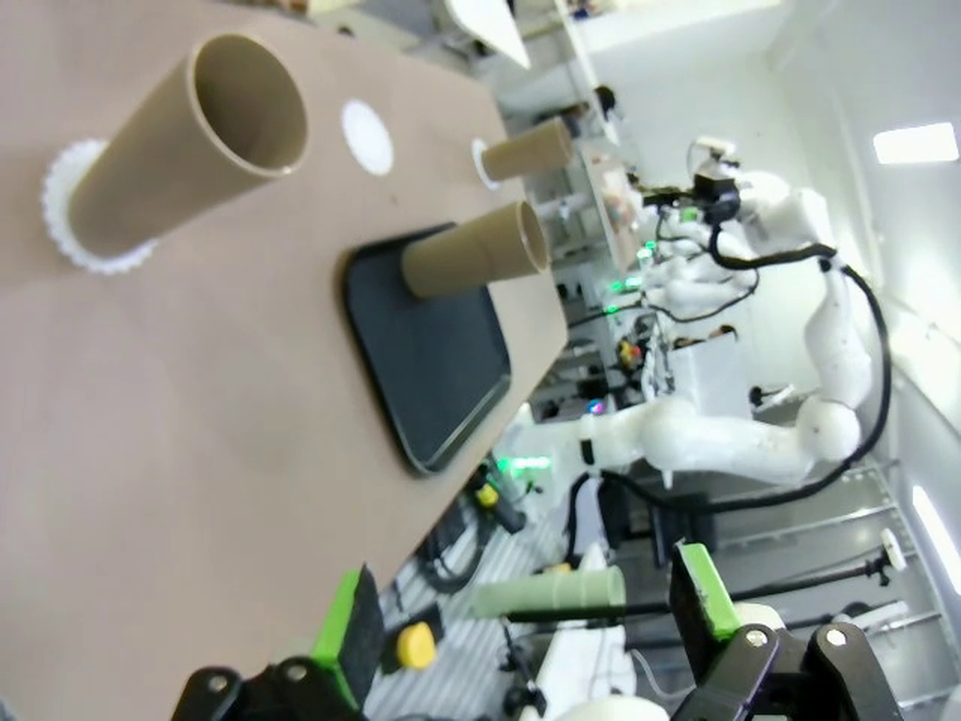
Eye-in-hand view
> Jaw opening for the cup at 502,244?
I'd say 7.2 cm.
